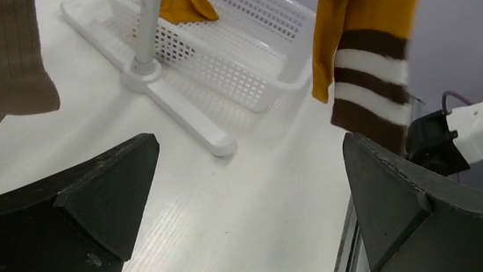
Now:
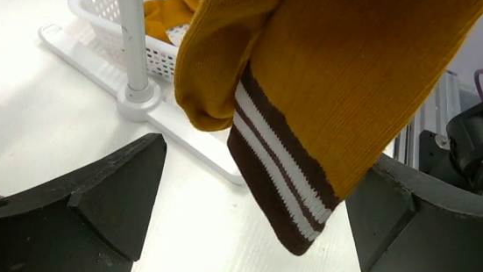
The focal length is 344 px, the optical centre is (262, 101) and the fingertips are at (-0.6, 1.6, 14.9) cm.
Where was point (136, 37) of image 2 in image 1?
[152, 13]
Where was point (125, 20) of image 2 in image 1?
out of view
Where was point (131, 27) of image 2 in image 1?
[149, 3]
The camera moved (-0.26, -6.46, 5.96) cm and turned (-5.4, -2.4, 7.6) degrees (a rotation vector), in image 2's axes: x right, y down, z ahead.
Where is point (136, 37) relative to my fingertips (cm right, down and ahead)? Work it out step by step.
Match in image 1: (152, 13)
Lens distortion: small
Without the rotation = (152, 13) rotated by (5.4, 2.4, -7.6) degrees = (152, -6)
Shift in y = -6 - 37 = -43 px
Pixels from centre = -6 - 101 = -107 px
Depth = (focal length * move down - pixels from centre * move ahead) / shift = (344 * (-6.46) - (-107) * 5.96) / (-43) = (-2222.24 - (-637.72)) / (-43) = -1584.52 / (-43) = 36.8 cm
Right of the camera ≈ -13.6 cm
Down from the camera ≈ -6.9 cm
Offset = (right, down, depth) - fingertips = (-13.6, -6.9, 36.8) - (-0.6, 1.6, 14.9) = (-13.0, -8.5, 21.9) cm
Between the fingers? no
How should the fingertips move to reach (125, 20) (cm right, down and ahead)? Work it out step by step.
Match in image 1: out of view, so can't triangulate
Estimated depth ≈ 34.6 cm
Right of the camera = (x - centre x) * depth / focal length = (125 - 262) * 34.6 / 344 = -13.8 cm
Down from the camera = (y - centre y) * depth / focal length = (20 - 101) * 34.6 / 344 = -8.1 cm
Offset = (right, down, depth) - fingertips = (-13.8, -8.1, 34.6) - (-0.6, 1.6, 14.9) = (-13.2, -9.7, 19.7) cm
Between the fingers? no
